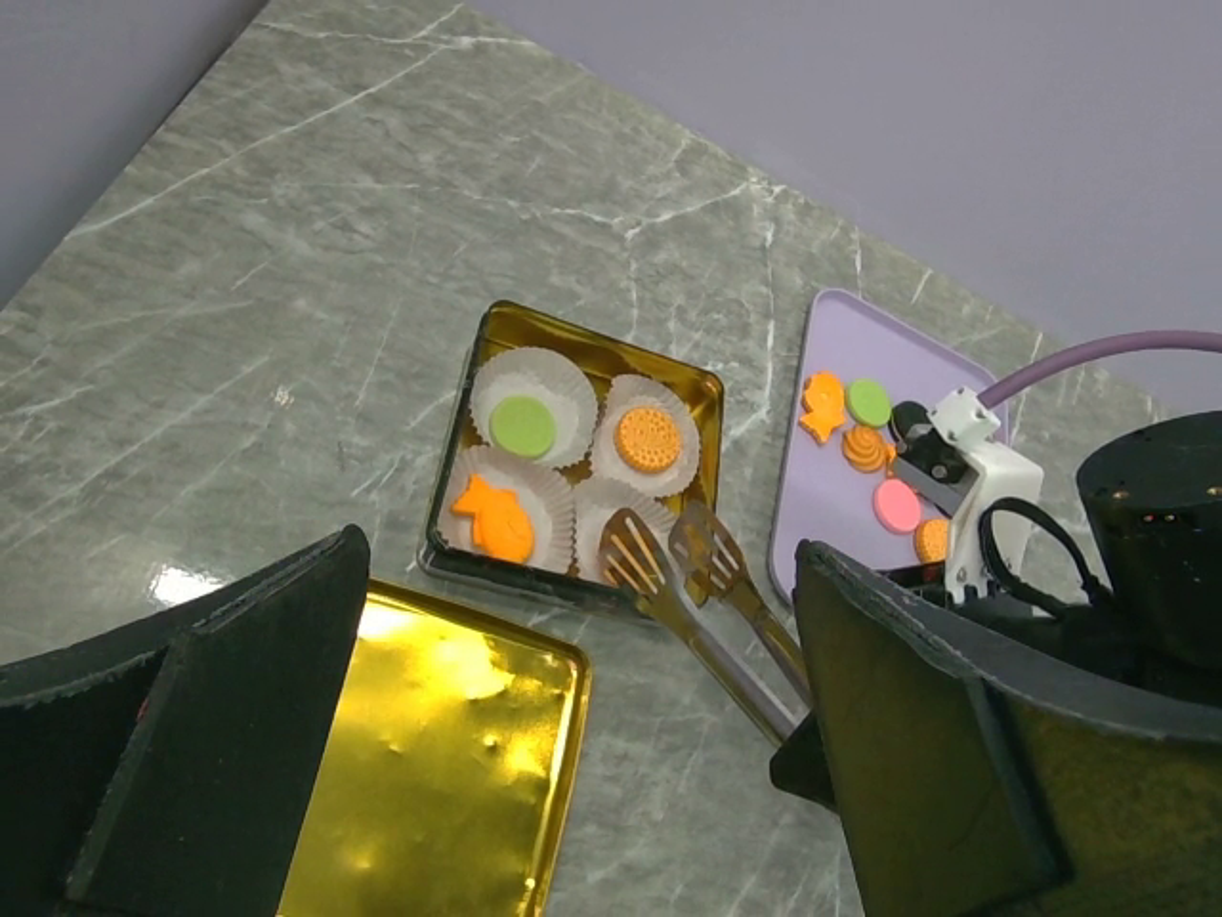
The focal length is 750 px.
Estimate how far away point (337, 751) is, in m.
0.391
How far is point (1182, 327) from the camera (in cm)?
74.3
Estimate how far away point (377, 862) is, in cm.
37.9
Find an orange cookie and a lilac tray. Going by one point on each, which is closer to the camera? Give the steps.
Orange cookie: pixel (646, 434), depth ≈ 52.0 cm
Lilac tray: pixel (854, 342), depth ≈ 66.4 cm
Comparison: 52.0 < 66.4
Closer: orange cookie
